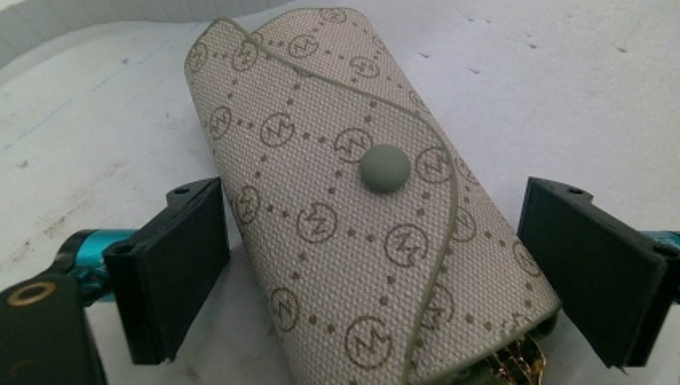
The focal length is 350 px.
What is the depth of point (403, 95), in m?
0.091
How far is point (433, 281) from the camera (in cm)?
6.4
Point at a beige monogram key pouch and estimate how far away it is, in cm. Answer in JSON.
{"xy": [406, 287], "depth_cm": 6.3}
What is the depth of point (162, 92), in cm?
12.4
